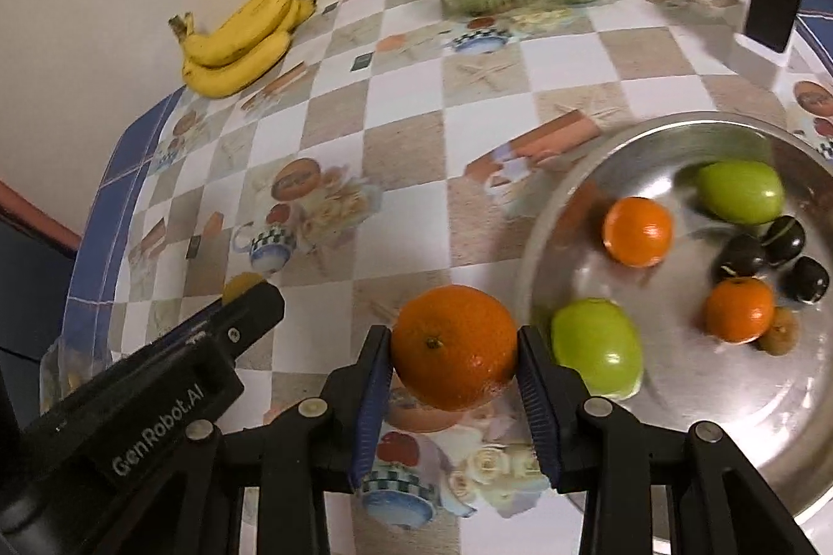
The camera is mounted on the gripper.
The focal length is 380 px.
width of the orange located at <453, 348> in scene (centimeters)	4
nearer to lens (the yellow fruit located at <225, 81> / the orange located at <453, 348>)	orange
